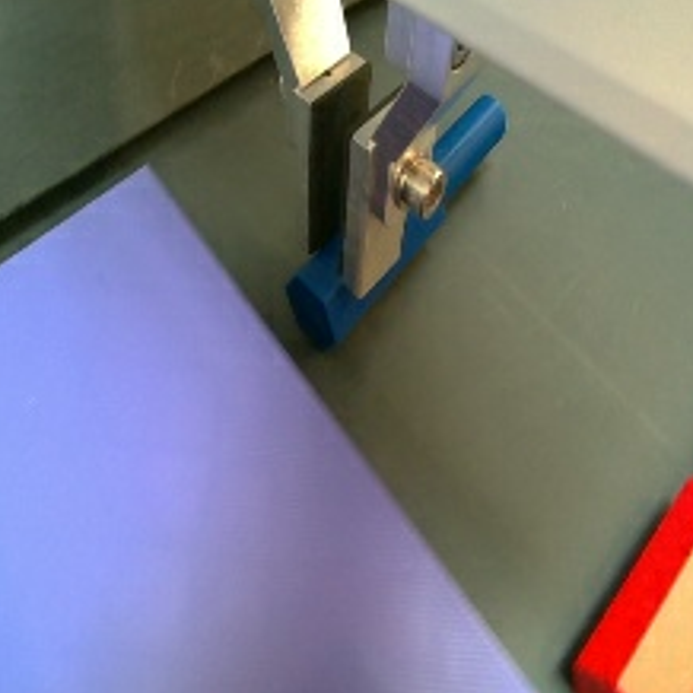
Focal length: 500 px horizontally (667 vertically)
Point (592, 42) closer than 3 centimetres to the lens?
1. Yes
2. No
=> 2.
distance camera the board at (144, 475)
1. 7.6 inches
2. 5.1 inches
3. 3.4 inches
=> 3.
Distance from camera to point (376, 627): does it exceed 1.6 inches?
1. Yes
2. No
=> 1.
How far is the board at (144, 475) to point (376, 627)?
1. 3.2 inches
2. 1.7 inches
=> 2.
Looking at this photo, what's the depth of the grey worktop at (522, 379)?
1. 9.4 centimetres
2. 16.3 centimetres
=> 2.
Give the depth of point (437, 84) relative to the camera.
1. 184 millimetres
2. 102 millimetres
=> 2.
